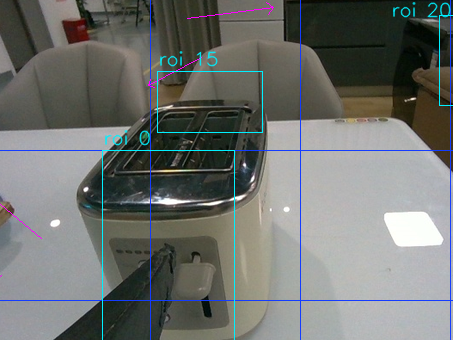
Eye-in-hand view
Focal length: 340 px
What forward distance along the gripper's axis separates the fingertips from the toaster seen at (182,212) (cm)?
12.3

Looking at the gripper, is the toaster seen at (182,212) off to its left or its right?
left

